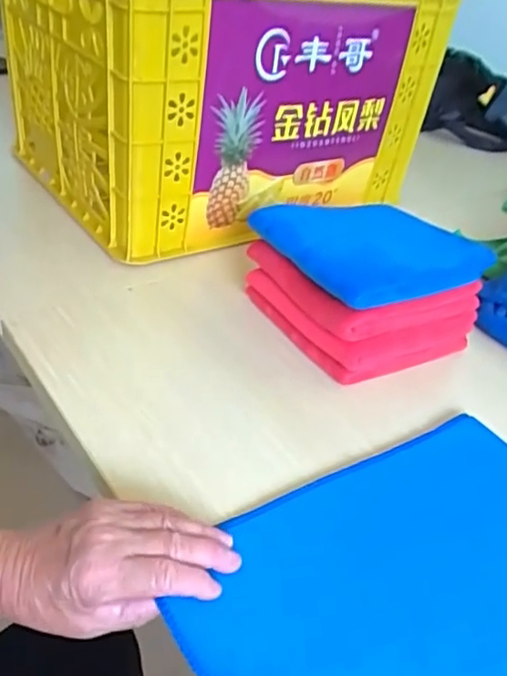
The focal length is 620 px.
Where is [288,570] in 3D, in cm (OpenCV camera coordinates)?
(2.2, 15.0, 39.7)

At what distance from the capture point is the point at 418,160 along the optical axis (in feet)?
4.229

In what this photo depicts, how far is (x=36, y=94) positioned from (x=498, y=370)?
661mm

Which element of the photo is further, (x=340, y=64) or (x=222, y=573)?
(x=340, y=64)

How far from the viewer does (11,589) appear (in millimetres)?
362

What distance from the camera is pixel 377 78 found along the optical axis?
0.821m

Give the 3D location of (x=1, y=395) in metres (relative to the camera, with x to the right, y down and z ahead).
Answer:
(-0.564, 0.128, 1.366)

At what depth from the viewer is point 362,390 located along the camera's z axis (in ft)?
1.901

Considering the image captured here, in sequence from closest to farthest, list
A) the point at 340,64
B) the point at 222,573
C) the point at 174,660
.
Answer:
the point at 222,573
the point at 340,64
the point at 174,660

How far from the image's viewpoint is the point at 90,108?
0.675 meters

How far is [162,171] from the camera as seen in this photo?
67.5cm

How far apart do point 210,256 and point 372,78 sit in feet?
1.036

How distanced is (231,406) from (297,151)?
39.3 centimetres

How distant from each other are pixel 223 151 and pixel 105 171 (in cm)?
13.6

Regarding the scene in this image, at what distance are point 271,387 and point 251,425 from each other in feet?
0.202

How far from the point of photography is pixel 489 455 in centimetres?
51.2

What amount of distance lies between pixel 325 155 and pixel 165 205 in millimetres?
251

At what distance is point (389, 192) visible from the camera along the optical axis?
978 millimetres

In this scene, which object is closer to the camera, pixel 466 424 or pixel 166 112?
pixel 466 424

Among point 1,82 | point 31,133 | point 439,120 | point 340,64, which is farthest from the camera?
point 439,120

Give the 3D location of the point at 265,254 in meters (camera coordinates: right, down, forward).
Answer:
(0.012, -0.082, 0.620)

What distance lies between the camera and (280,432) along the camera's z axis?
518 millimetres

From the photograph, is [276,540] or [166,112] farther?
[166,112]
